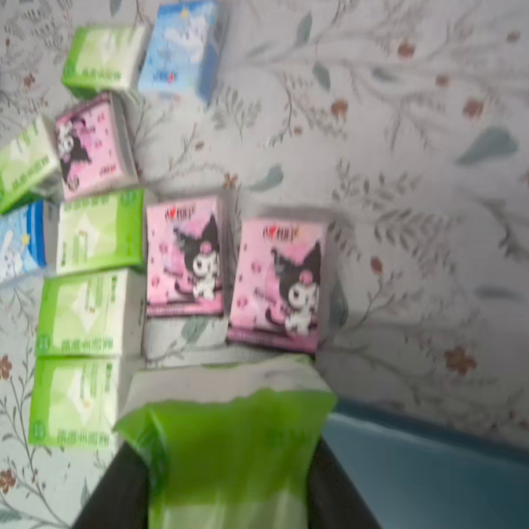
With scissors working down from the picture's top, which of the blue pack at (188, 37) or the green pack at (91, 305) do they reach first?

the blue pack

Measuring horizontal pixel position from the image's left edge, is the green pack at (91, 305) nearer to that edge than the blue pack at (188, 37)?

yes

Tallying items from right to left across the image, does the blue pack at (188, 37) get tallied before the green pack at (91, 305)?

yes

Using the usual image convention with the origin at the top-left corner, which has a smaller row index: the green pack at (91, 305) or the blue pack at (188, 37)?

the blue pack

